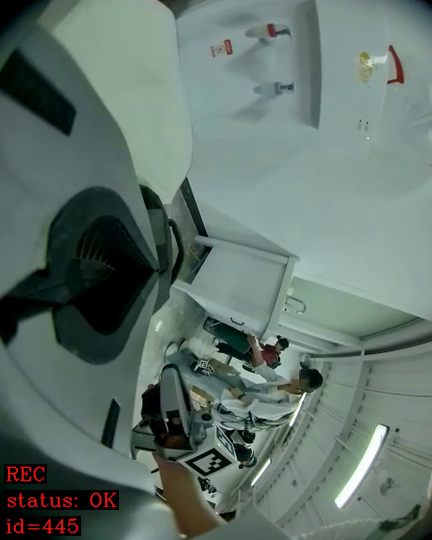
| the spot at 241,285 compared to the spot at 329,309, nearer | The spot at 241,285 |
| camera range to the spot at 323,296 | 4.2 feet |
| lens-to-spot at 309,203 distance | 1.8 feet |
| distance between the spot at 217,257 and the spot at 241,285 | 0.9 feet |
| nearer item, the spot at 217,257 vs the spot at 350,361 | The spot at 217,257 |
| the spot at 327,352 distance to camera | 8.4 feet |
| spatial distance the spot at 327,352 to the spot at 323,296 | 8.4 feet |
